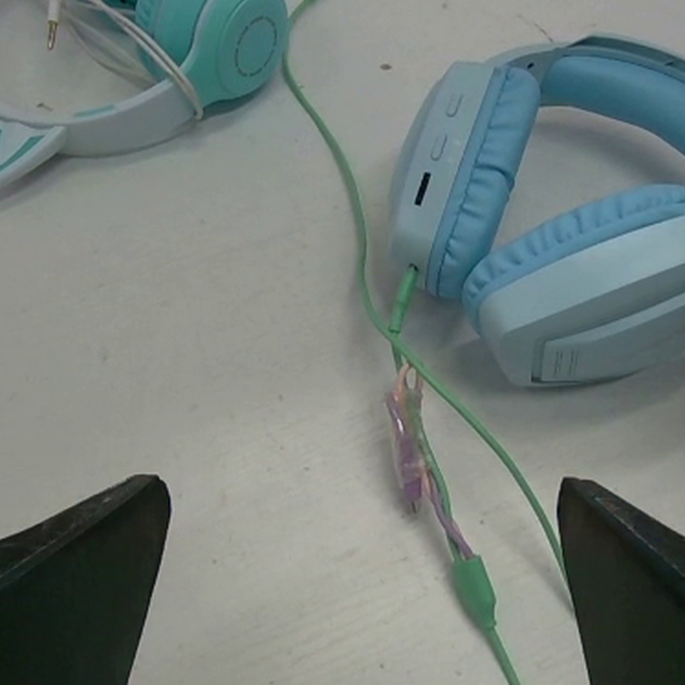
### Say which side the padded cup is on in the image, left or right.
Right.

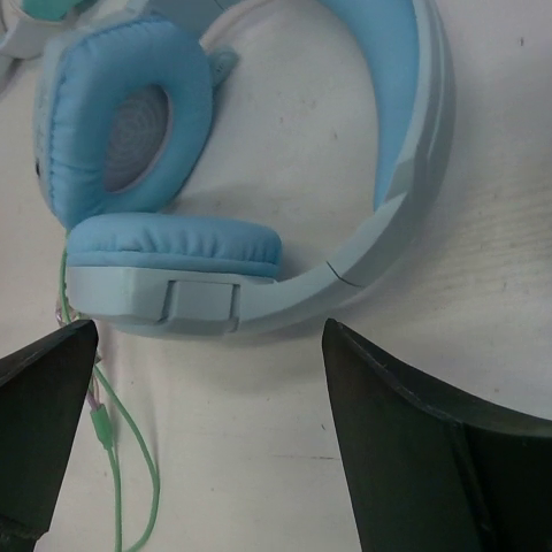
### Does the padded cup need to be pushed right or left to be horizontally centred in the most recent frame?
Right.

